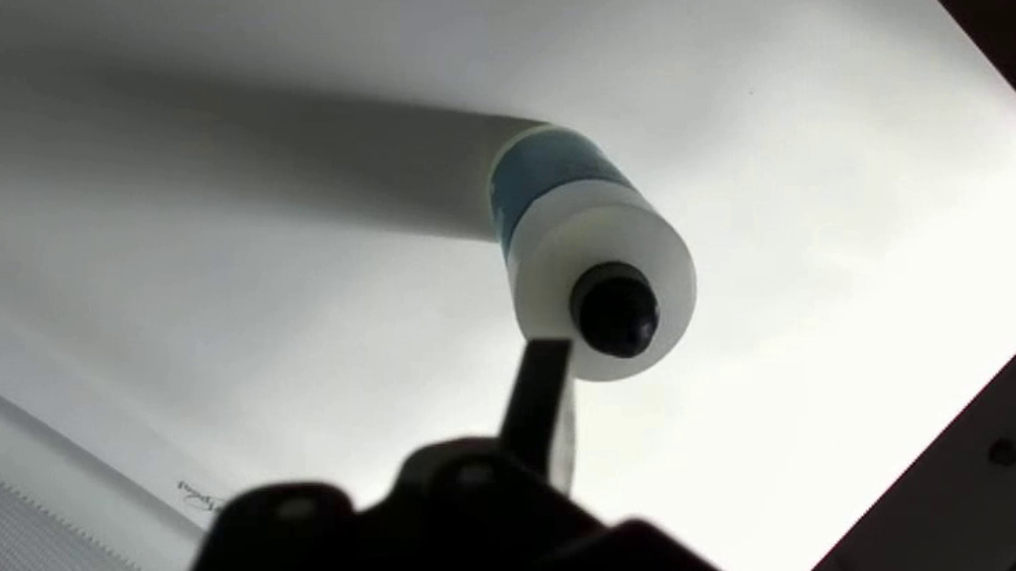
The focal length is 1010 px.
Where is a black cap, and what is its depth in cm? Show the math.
Pixel: (616, 313)
Edges: (577, 330), (652, 292)
Size in pixels = sqrt((652 - 577)^2 + (330 - 292)^2) = 84 px
True size: about 2.6 cm
Depth = focal length * true size / size in pixels = 1010 * 2.6 / 84 = 31.3 cm
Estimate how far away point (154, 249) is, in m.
0.47
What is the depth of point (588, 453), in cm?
54.1
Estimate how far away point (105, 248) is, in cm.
46.1
